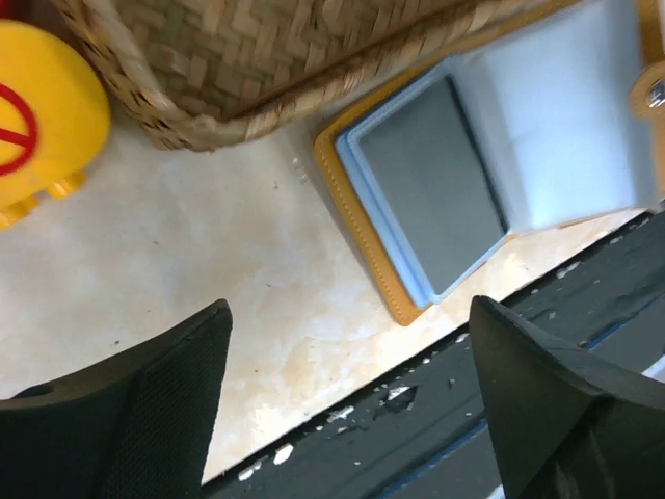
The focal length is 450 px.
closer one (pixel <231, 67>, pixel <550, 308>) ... pixel <231, 67>
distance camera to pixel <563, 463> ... 8.1 centimetres
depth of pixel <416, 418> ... 23.8 centimetres
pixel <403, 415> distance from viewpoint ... 23.4 centimetres
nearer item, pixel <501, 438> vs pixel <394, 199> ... pixel <501, 438>
